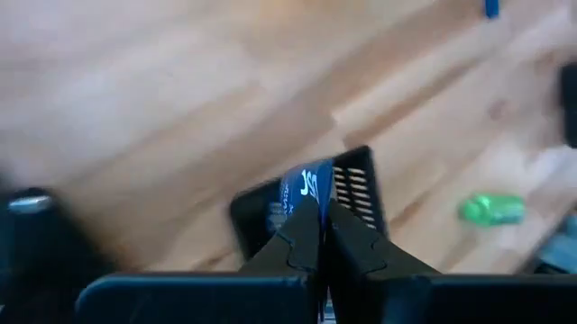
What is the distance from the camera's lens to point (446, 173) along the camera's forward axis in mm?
339

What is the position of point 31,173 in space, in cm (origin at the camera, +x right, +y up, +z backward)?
(-15.2, -0.5, -16.9)

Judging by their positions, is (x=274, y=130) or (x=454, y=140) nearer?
(x=274, y=130)

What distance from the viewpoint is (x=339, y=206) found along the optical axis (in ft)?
0.310

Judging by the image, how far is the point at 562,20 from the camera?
1.320ft

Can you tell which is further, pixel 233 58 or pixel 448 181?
pixel 448 181

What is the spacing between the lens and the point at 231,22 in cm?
20.9

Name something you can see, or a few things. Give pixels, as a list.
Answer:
- dark navy packet (306, 188)

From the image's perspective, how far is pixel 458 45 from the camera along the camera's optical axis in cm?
31.8

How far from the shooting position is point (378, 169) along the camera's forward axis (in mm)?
290

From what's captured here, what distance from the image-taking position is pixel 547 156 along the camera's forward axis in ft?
1.428

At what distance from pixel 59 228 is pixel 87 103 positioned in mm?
76

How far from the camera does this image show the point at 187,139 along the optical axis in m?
0.207

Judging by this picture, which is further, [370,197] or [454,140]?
[454,140]

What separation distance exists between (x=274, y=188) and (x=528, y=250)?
0.475 metres

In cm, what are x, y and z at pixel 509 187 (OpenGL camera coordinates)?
(30.5, -3.2, -40.1)

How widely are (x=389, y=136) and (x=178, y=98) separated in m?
0.199

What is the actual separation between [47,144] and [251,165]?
0.128 meters
